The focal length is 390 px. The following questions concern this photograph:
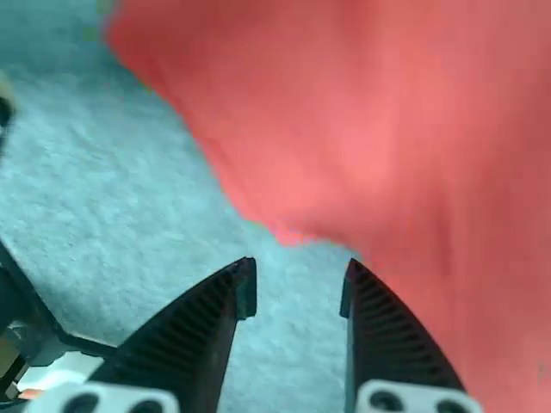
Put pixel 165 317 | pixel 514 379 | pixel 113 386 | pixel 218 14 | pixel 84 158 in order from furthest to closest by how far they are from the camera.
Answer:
pixel 514 379 → pixel 84 158 → pixel 218 14 → pixel 165 317 → pixel 113 386

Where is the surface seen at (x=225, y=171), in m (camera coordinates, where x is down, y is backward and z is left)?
(-0.014, -0.180, 0.021)

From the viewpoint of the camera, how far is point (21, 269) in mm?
219

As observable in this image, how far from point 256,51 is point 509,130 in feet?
0.345

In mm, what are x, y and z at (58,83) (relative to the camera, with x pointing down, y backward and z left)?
(-49, -162, 88)

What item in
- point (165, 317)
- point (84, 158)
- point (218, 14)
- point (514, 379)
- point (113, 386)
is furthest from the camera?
point (514, 379)

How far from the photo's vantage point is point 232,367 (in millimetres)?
256

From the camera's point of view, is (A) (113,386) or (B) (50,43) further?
(B) (50,43)

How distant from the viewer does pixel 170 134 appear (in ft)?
0.563

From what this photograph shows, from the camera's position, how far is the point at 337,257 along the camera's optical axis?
0.203 meters

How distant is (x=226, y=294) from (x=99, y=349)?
0.183 meters

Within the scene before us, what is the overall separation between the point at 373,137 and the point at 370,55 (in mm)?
33

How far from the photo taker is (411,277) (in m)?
0.204

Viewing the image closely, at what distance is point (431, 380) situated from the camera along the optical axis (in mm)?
80

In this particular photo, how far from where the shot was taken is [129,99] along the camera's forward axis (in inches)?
6.45

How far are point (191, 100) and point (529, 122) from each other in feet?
0.445

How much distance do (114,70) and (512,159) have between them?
0.550 ft

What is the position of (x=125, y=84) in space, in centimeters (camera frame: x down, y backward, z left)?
(-4.8, -16.1, 6.0)

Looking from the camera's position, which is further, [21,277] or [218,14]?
[21,277]

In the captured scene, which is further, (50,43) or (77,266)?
(77,266)

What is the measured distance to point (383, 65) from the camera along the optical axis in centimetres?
15.0

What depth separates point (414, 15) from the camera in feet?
0.457

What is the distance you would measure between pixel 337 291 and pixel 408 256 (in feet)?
0.143
